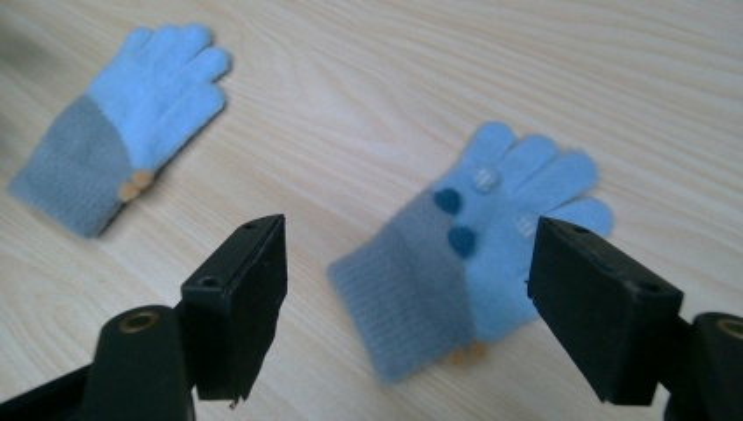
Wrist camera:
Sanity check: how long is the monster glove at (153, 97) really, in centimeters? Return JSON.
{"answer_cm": 13.2}
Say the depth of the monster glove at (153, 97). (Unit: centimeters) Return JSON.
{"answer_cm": 21.4}
